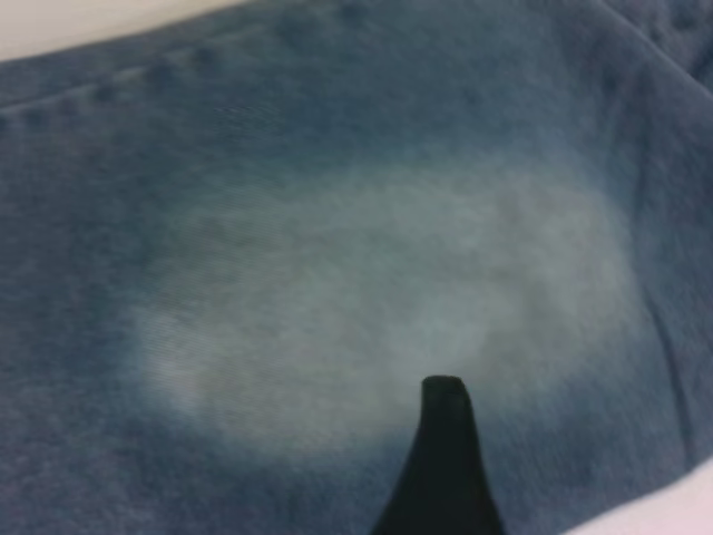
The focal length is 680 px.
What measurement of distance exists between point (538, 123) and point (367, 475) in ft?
0.491

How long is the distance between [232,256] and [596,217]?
0.141 m

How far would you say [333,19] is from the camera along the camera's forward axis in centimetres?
25.9

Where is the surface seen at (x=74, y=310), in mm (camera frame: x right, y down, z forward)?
(-98, 12, 231)

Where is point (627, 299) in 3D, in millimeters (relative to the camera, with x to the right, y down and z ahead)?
(103, 9, 268)

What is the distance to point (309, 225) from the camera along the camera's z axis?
9.78 inches

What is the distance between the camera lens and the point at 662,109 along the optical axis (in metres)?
0.278

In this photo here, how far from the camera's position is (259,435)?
238 mm

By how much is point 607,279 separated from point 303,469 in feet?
0.447

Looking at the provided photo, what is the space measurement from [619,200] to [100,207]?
0.196 metres

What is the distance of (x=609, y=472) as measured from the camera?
255 millimetres

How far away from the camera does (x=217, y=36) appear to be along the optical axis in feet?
0.823

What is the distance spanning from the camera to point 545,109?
27.1 centimetres

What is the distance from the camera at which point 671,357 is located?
10.52 inches

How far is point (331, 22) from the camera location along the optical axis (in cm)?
25.9

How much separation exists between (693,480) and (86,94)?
26.4 cm

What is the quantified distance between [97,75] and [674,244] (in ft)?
0.744

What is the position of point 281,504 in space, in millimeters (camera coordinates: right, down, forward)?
(-29, 79, 237)
